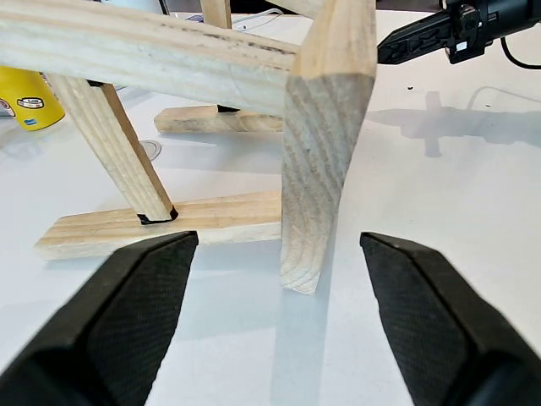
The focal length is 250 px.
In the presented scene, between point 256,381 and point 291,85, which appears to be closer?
point 291,85

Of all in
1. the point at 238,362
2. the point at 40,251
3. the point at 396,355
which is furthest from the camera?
the point at 40,251

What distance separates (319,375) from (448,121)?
0.972ft

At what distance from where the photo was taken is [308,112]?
0.080 meters

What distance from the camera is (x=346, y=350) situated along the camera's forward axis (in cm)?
15.2

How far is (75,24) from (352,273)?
0.190 metres

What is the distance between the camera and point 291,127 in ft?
0.284

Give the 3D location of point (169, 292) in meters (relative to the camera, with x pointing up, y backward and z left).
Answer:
(-0.022, -0.079, 0.033)

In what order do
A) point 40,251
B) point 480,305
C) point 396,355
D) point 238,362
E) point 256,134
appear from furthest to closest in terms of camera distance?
1. point 256,134
2. point 40,251
3. point 238,362
4. point 396,355
5. point 480,305

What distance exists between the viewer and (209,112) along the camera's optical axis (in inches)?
12.72

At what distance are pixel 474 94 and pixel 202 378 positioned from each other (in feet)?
1.373

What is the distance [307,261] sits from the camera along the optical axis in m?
0.150

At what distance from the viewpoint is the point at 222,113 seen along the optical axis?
1.039ft

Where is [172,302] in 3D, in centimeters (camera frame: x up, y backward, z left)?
(-2.6, -8.1, 3.3)

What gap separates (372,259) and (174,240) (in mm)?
68

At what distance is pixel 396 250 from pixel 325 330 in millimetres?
106

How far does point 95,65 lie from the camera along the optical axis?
9.8 centimetres

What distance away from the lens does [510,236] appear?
18.9cm

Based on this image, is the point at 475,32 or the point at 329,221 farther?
the point at 475,32

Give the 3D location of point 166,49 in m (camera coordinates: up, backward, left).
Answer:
(0.061, -0.090, 0.039)

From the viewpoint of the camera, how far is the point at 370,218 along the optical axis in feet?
0.696

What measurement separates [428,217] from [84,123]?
240 mm

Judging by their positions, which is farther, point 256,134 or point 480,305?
point 256,134
